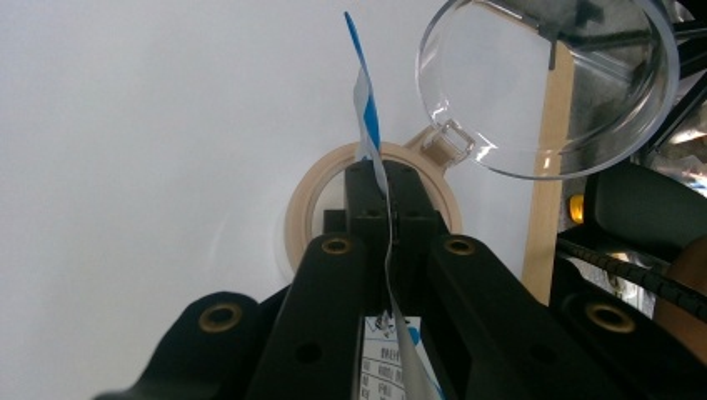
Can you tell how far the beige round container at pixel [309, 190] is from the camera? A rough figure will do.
around 15 cm

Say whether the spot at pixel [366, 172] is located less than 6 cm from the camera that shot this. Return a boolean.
false

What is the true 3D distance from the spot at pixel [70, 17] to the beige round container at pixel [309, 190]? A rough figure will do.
around 21 cm

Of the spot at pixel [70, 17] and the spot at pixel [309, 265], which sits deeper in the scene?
the spot at pixel [70, 17]

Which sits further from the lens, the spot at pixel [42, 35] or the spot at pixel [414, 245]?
the spot at pixel [42, 35]

